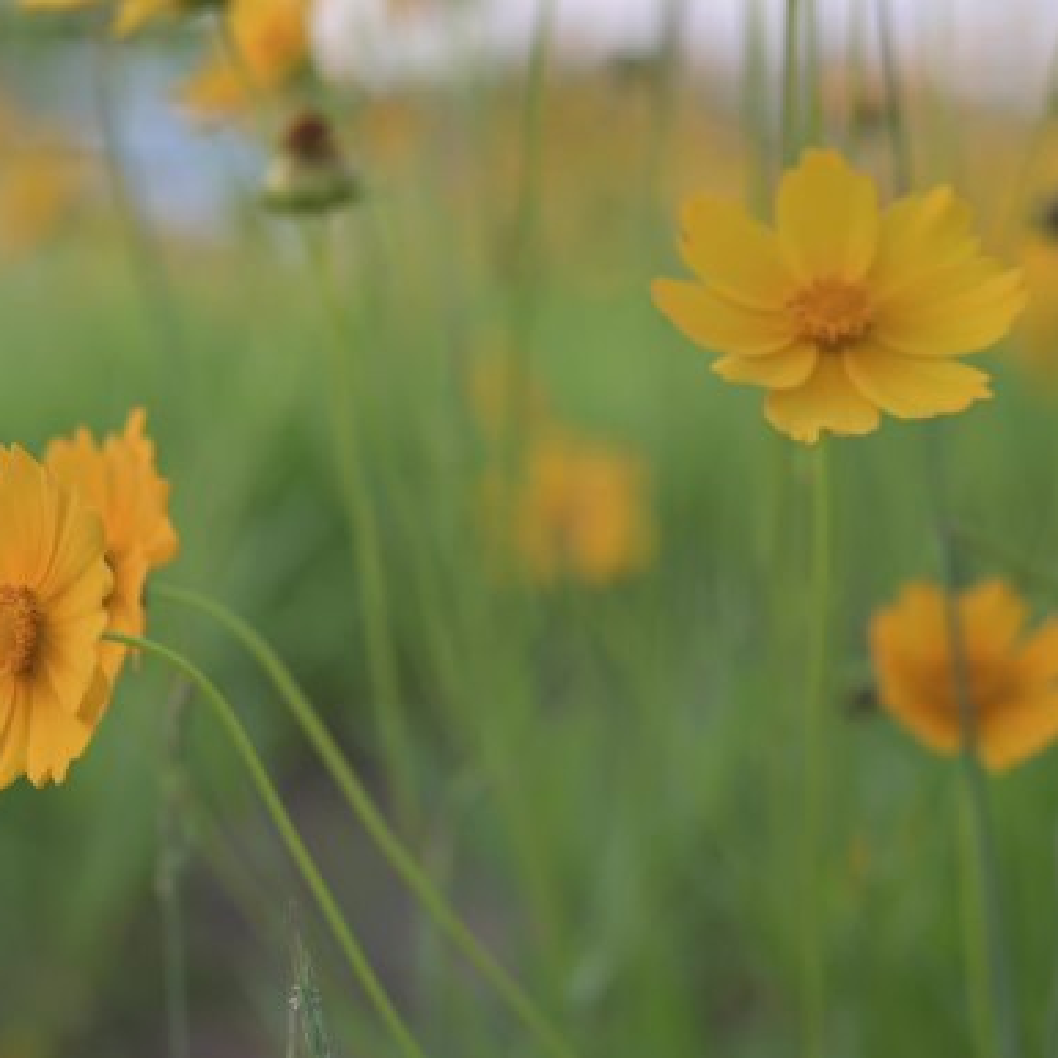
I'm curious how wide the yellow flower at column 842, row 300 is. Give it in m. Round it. 0.05 meters
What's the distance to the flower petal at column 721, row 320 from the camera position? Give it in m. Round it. 0.42 meters
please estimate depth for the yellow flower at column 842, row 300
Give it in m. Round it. 0.42 meters
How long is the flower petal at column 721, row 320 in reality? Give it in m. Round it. 0.02 meters
